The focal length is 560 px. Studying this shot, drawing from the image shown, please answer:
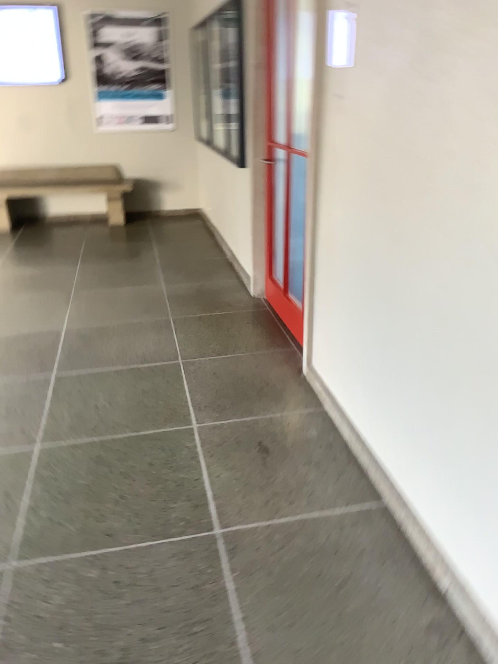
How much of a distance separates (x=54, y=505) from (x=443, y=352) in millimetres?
1498

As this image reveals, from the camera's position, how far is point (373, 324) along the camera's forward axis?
2.14m

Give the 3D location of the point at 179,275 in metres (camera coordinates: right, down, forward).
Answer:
(-0.58, -0.45, 4.59)

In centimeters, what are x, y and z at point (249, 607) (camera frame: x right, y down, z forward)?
(0, 83, 168)

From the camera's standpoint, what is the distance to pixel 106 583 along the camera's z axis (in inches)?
69.4

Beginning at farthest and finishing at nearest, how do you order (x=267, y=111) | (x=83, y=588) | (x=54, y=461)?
1. (x=267, y=111)
2. (x=54, y=461)
3. (x=83, y=588)

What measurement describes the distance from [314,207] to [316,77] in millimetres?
558

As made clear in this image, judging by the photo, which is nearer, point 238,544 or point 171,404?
point 238,544

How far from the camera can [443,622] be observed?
1.64 metres

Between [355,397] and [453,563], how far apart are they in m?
0.84

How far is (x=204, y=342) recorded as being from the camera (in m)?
3.42

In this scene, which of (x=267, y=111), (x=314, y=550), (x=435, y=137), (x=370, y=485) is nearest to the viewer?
(x=435, y=137)

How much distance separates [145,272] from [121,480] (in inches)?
105

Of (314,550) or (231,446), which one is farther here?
(231,446)

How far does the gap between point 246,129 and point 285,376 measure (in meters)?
1.86

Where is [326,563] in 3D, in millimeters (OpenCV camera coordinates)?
(252, 766, 1840)

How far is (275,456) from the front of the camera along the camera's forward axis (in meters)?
2.37

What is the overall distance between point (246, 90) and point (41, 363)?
7.29 feet

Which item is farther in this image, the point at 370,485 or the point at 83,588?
the point at 370,485

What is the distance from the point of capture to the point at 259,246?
3939 mm

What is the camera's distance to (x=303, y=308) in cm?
294

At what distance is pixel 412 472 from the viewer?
191 centimetres

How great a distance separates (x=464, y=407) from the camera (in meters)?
1.57
